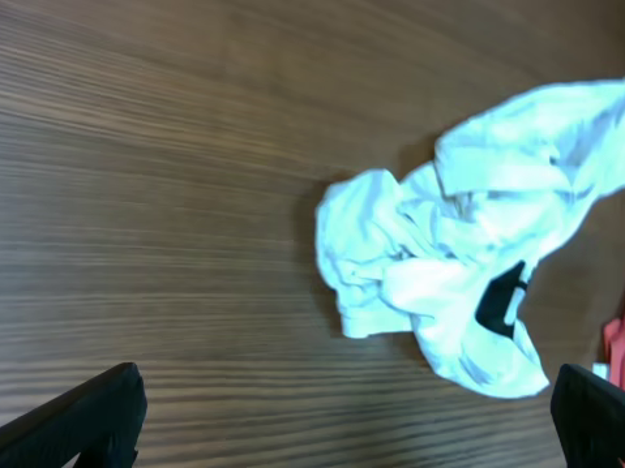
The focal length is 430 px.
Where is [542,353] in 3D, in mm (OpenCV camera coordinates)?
(216, 113, 378)

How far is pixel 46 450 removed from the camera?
7.0 cm

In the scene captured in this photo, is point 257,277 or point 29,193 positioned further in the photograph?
point 257,277

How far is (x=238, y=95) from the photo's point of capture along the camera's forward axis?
275 millimetres

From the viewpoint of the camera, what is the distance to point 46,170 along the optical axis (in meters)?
0.227

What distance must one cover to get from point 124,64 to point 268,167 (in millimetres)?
98

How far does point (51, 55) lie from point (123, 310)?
13.9cm

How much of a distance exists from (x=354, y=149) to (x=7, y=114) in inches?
7.91

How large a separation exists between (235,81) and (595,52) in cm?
44.9

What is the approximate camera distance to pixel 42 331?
0.219 m

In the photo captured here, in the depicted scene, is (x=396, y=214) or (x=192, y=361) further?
(x=396, y=214)

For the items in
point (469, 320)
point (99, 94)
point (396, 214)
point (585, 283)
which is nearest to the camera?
point (99, 94)

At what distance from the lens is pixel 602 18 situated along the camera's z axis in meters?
0.486

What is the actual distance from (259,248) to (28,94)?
143 millimetres

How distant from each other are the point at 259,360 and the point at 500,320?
18.2cm

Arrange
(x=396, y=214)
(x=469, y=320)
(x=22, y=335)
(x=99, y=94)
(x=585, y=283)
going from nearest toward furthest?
(x=22, y=335) → (x=99, y=94) → (x=396, y=214) → (x=469, y=320) → (x=585, y=283)

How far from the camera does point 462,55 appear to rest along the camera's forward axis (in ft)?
1.212

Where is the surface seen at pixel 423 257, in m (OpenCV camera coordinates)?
(0.076, 0.016, 0.284)

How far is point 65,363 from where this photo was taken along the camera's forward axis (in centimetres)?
22.2

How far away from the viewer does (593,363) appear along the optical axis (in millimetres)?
411

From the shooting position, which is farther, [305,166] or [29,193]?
[305,166]

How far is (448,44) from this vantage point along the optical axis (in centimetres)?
36.2

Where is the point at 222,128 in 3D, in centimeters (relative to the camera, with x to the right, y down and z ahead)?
(-5.5, -6.5, 26.8)
